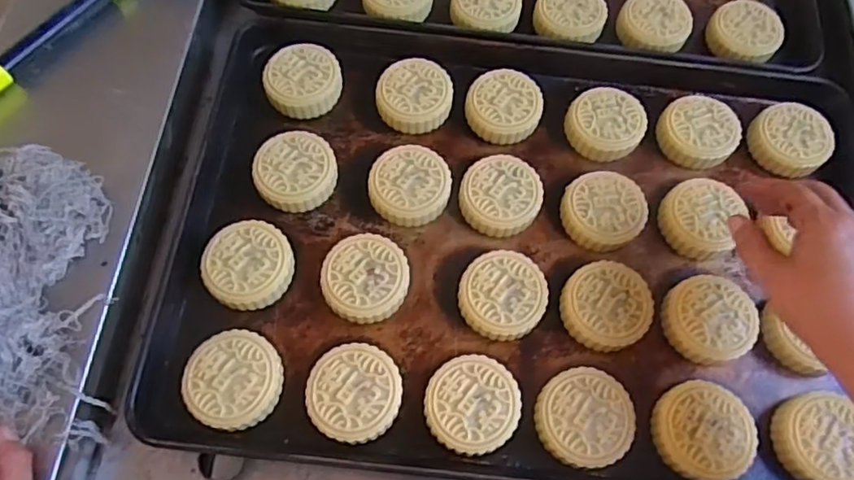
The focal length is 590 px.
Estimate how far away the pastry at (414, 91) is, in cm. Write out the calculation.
Edges: (374, 94), (453, 94)
Physical size ≈ 7.5 cm
Size in pixels = 453 − 374 = 79 px
Distance from the camera = focal length × physical size / size in pixels = 590 × 7.5 / 79 = 56.0 cm
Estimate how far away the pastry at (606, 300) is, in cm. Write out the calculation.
Edges: (559, 306), (654, 306)
Physical size ≈ 7.9 cm
Size in pixels = 654 − 559 = 95 px
Distance from the camera = focal length × physical size / size in pixels = 590 × 7.9 / 95 = 49.1 cm
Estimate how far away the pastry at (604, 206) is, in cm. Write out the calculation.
Edges: (559, 211), (649, 211)
Physical size ≈ 7.9 cm
Size in pixels = 649 − 559 = 90 px
Distance from the camera = focal length × physical size / size in pixels = 590 × 7.9 / 90 = 51.8 cm
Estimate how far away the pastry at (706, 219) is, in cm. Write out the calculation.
Edges: (656, 216), (749, 216)
Physical size ≈ 8.2 cm
Size in pixels = 749 − 656 = 93 px
Distance from the camera = focal length × physical size / size in pixels = 590 × 8.2 / 93 = 52.0 cm
